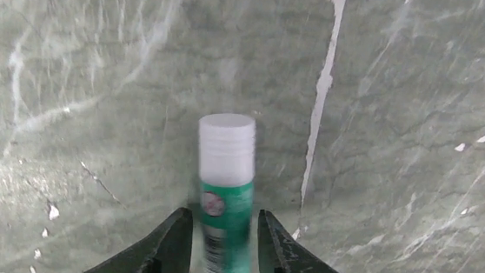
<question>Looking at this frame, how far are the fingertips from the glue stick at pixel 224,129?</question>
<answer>Close to 0.038m.</answer>
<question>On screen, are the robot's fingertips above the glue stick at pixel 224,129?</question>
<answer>No.</answer>
